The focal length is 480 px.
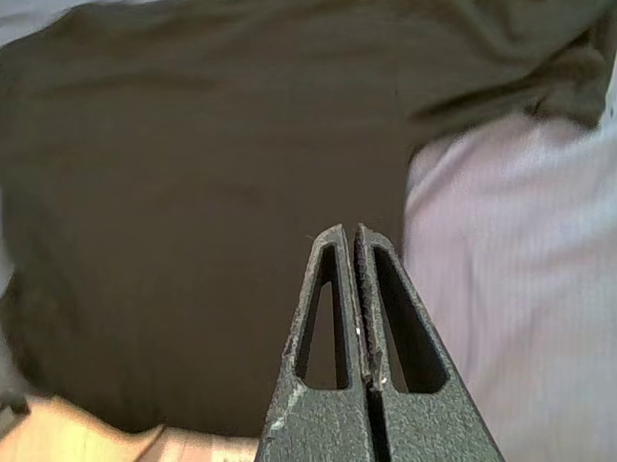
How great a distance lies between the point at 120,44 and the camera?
22.22 inches

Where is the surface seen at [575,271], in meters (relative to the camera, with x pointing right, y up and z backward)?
(0.235, -0.036, -0.414)

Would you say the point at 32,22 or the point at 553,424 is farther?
the point at 32,22

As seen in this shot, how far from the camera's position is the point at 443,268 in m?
0.444

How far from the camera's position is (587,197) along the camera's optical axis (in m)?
0.425

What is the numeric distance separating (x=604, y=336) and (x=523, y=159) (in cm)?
17.3

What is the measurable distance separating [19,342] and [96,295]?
11.0 centimetres

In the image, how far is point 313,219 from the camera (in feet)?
1.531

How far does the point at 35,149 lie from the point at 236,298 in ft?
1.007

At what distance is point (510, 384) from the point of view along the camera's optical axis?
16.14 inches

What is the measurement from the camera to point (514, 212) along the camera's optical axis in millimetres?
438

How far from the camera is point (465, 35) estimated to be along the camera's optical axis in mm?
474

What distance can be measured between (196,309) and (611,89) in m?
0.452

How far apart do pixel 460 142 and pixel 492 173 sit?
44 mm

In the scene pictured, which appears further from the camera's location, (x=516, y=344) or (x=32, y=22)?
(x=32, y=22)

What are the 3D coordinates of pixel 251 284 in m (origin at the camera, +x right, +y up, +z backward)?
(-0.057, -0.054, -0.475)

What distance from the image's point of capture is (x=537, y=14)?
0.455 metres

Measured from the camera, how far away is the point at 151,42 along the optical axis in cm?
55.7

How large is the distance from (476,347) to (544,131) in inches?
8.38

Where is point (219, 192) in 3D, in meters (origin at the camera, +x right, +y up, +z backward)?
(-0.093, 0.039, -0.499)
